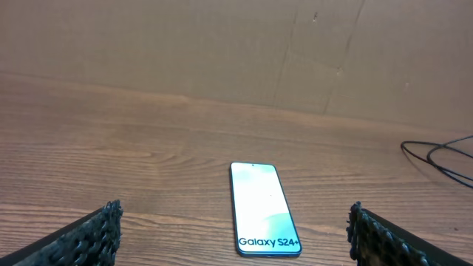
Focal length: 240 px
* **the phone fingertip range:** 23.1 cm
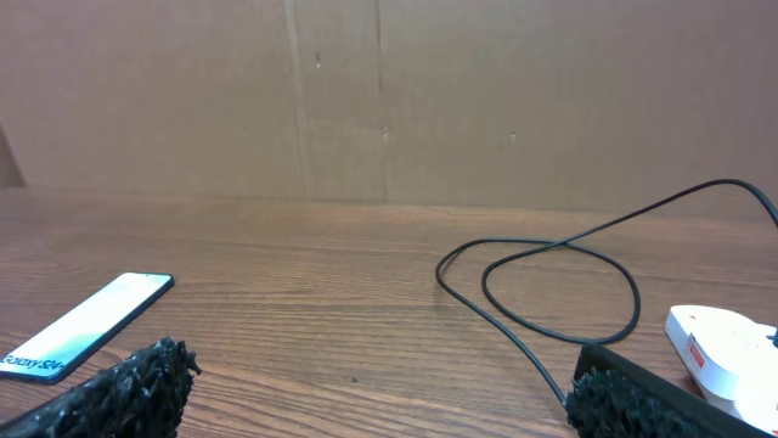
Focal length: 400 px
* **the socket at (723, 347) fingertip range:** 29.6 cm
